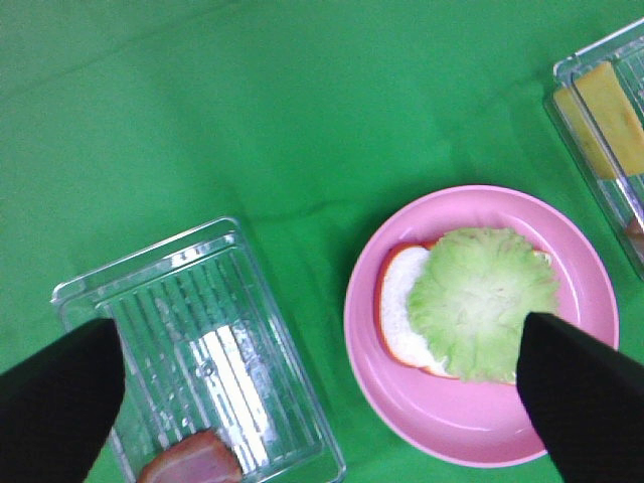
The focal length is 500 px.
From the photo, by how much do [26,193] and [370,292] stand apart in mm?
273

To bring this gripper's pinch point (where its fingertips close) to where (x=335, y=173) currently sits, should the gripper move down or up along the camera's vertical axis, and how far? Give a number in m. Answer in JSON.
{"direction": "up", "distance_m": 0.069}

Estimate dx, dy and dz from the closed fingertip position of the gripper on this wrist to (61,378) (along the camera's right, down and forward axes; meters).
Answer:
(-0.048, -0.002, -0.027)

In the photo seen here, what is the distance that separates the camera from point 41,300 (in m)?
0.374

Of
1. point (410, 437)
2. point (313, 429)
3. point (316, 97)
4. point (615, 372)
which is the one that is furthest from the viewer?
point (316, 97)

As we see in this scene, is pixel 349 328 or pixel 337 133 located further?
pixel 337 133

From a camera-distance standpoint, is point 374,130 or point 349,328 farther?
point 374,130

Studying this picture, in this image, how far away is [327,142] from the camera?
1.325ft

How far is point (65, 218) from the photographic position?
1.251 ft

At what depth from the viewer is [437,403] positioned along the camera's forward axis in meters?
0.385

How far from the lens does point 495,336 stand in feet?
1.234

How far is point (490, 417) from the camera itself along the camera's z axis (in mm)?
386

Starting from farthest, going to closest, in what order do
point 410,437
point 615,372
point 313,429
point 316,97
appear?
point 316,97
point 313,429
point 410,437
point 615,372

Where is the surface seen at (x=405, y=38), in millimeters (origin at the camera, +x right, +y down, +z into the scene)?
(71, -151, 418)

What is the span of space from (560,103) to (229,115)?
0.268m

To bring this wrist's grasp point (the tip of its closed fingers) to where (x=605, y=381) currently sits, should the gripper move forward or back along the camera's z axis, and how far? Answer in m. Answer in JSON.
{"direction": "back", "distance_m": 0.031}

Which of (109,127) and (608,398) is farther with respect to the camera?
(109,127)

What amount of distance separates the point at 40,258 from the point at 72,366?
1.061 ft

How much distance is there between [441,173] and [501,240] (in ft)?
0.238

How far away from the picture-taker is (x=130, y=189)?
0.387m

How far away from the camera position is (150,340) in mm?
378

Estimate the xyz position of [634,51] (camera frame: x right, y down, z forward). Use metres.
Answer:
(0.267, -0.143, 0.426)

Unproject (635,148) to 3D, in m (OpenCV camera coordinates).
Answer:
(0.217, -0.049, 0.345)

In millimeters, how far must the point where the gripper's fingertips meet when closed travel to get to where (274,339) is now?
273

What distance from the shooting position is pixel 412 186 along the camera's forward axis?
1.331 ft

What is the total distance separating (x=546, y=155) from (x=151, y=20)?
1.122 feet

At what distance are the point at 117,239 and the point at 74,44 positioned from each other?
158 millimetres
